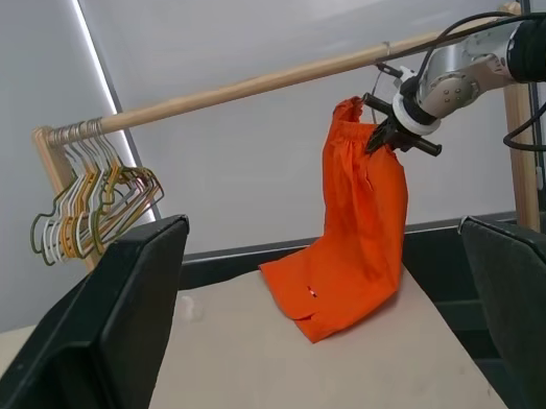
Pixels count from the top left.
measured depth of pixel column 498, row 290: 8.7 cm
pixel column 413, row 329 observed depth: 47.4 cm
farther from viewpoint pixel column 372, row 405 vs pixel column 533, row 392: pixel column 372, row 405
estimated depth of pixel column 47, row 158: 77.1 cm
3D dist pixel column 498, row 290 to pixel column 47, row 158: 83.2 cm
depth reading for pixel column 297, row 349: 50.2 cm
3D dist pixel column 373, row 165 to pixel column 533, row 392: 50.9 cm
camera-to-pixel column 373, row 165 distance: 56.7 cm
